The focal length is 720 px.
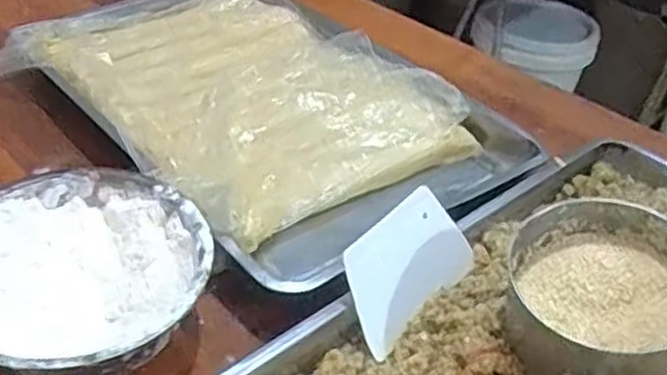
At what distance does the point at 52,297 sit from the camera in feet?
1.992

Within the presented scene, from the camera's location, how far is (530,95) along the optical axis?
1.070m

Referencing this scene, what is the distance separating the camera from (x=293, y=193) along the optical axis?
739mm

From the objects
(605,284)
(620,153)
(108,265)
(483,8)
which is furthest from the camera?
(483,8)

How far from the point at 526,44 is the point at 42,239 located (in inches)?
60.19

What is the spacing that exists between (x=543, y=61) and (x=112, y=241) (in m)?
1.509

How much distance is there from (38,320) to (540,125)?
2.495 feet

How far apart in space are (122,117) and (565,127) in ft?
2.079

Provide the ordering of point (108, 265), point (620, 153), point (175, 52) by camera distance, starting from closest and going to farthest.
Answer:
point (108, 265), point (620, 153), point (175, 52)

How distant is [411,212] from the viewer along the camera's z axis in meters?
0.651

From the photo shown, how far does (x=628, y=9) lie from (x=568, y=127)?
87.1cm

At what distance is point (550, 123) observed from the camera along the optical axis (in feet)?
3.534

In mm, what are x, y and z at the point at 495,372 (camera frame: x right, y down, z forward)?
(126, 145, 584)

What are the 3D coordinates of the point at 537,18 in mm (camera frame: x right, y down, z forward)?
(507, -422, 1849)

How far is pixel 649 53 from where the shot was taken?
6.055ft

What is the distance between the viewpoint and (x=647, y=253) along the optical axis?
0.595 metres

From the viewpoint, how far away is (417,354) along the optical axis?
1.985ft

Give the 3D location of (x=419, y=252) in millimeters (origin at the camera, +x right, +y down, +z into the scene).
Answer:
(76, 58, 655)

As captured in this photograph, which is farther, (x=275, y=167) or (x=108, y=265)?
(x=275, y=167)

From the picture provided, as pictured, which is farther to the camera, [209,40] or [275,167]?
[209,40]

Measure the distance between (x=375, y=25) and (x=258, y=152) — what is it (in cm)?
56.5

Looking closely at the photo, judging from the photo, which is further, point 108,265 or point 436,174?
point 436,174

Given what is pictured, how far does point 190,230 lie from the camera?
0.626 metres
